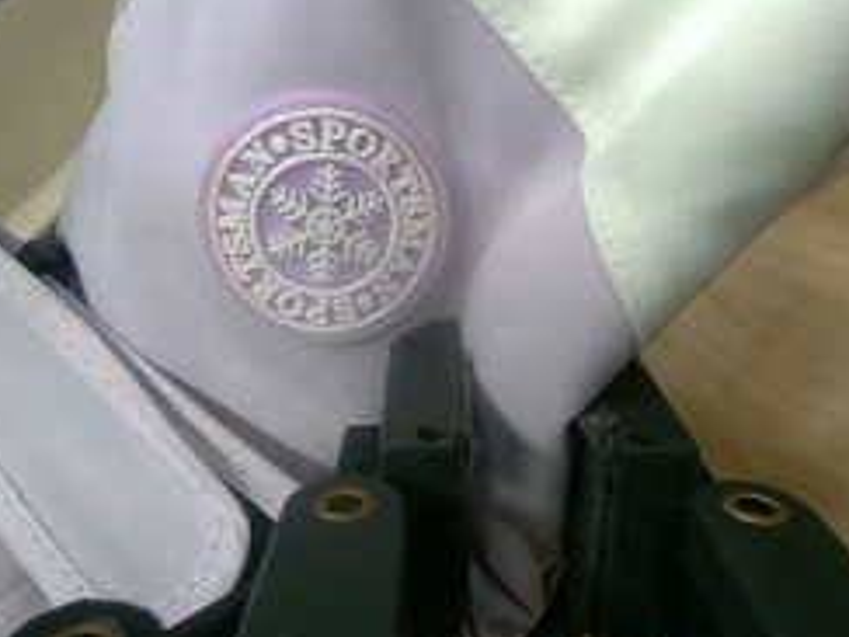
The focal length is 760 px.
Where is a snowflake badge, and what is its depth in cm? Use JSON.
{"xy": [321, 186], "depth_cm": 8.5}
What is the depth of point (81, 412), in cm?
8.7
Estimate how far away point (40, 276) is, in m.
0.093
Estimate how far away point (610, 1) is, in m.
0.080
